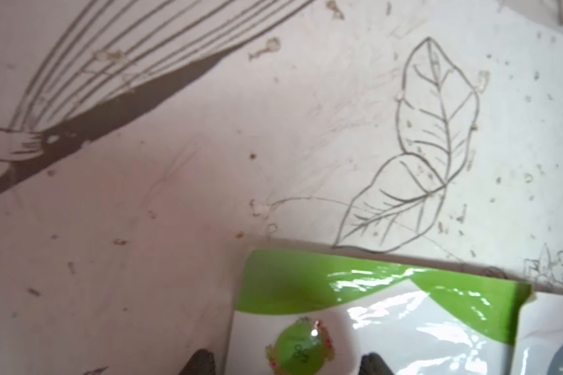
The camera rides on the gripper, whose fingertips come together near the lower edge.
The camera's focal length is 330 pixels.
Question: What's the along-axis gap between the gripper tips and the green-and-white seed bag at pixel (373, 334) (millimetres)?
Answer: 9 mm

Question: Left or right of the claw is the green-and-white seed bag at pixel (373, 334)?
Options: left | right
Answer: right

